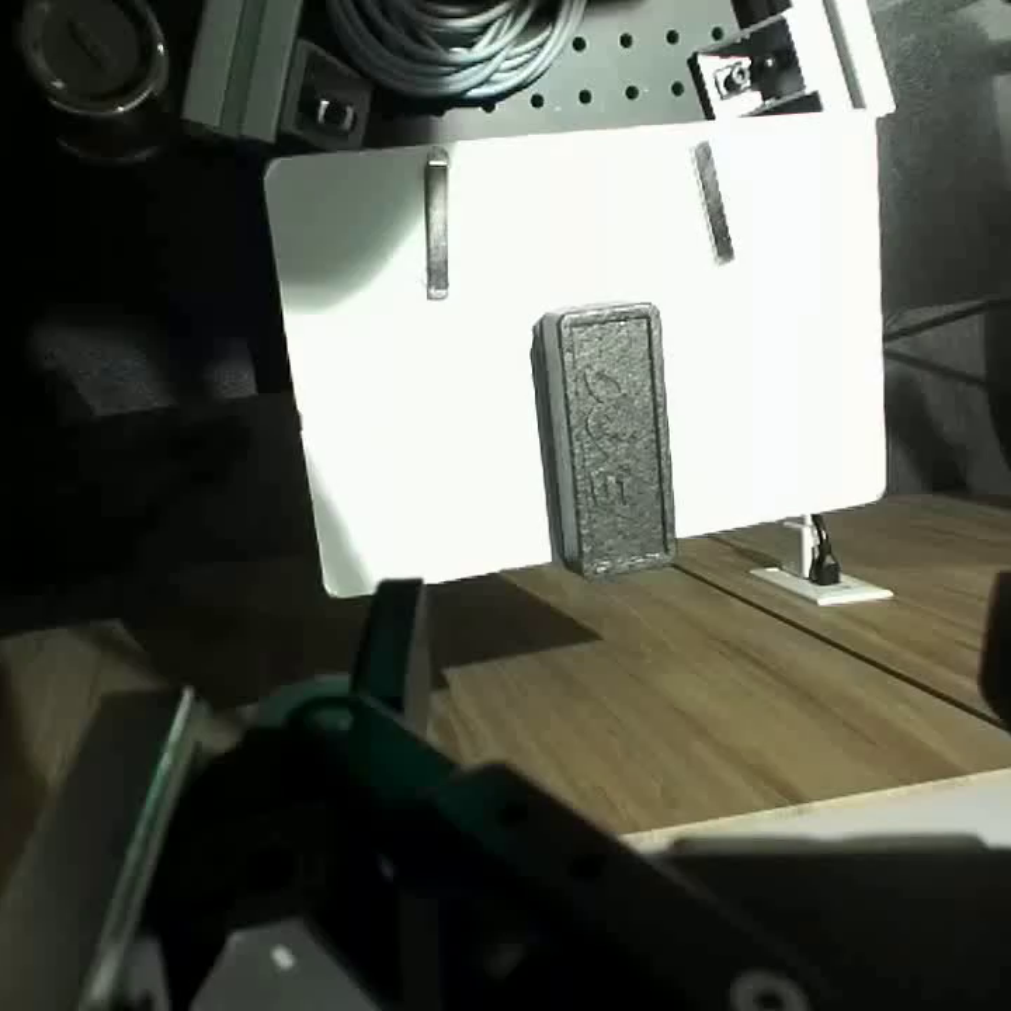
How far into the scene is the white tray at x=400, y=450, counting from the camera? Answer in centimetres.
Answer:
About 47.5 centimetres.
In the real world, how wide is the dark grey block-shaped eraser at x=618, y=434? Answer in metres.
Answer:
About 0.061 metres.
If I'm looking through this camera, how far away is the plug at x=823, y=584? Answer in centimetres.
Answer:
About 108.6 centimetres.
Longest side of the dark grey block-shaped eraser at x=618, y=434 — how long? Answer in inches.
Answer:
About 5.0 inches.
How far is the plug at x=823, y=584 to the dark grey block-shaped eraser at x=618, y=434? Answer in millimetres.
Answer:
About 667 millimetres.
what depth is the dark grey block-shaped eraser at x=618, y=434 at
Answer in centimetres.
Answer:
About 48.7 centimetres.
